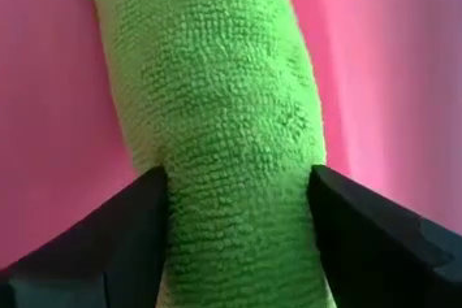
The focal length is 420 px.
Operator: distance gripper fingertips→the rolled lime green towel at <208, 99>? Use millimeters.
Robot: I estimate 25 millimeters.
